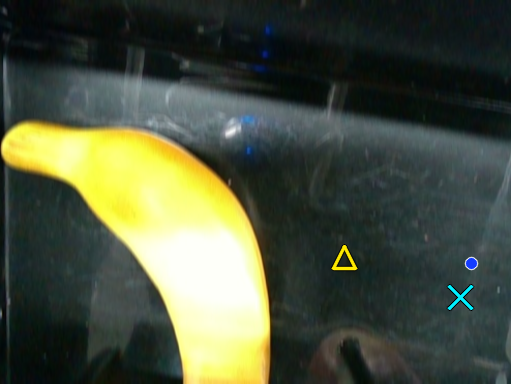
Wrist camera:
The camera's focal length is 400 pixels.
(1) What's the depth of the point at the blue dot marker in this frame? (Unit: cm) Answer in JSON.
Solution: {"value_cm": 16.4}
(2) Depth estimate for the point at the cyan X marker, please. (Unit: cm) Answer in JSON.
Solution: {"value_cm": 16.8}
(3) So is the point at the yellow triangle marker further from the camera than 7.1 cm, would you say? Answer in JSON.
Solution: {"value": true}
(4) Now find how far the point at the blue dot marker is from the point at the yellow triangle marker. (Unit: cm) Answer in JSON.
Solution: {"value_cm": 5.3}
